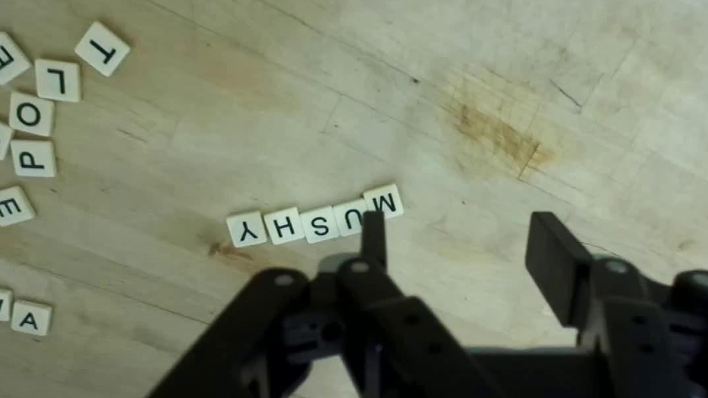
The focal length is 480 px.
[request] Would the surface at (642, 192) be farther from the viewpoint than the surface at (20, 51)? Return JSON.
[reply] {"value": true}
[request] Is it the surface at (629, 361) or the surface at (370, 227) that's closer to the camera? Return JSON.
[reply] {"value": "surface at (629, 361)"}
[request] Tell me whether the surface at (279, 248) is closer to the camera than the surface at (448, 2). Return JSON.
[reply] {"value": false}
[request] How far does the camera sit from the surface at (77, 106)? Give it in metres. Return JSON.
[reply] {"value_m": 0.246}
[request] How far is the surface at (20, 51) away from the surface at (629, 361)? Give it in metres. Return JSON.
[reply] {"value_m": 0.272}
